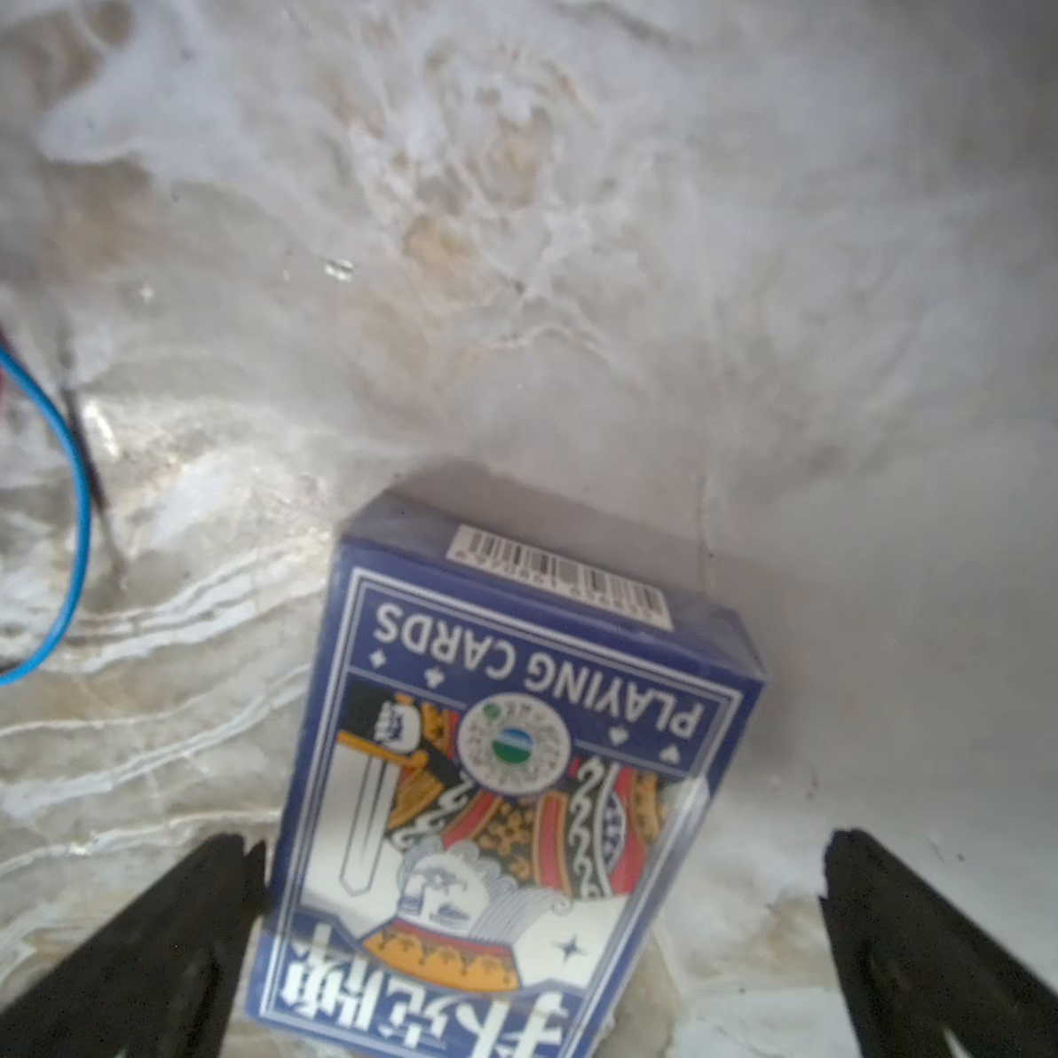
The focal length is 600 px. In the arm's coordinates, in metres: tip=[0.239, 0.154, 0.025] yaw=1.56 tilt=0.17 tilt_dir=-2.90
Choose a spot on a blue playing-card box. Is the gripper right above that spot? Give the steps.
Blue playing-card box: at (512, 775)
Where the gripper would land: (545, 861)
Offset right in the image ≈ -0.004 m
Offset up in the image ≈ 0.019 m
Image right, in the arm's axes = (cos(yaw), sin(yaw)) = (cos(1.56), sin(1.56)) = (0.011, 1.000)
Image up, in the arm's axes = (-sin(yaw), cos(yaw)) = (-1.000, 0.011)
Move = offset right · image right + offset up · image up = -0.004 · (0.011, 1.000) + 0.019 · (-1.000, 0.011) = (-0.019, -0.004) m
Target = tip + move = (0.239, 0.154) + (-0.019, -0.004) = (0.220, 0.150) m
Distance to move = √((-0.019)² + (-0.004)²) = 0.019 m
Lined up (within 0.02 m)? 0.019 < 0.02, so yes
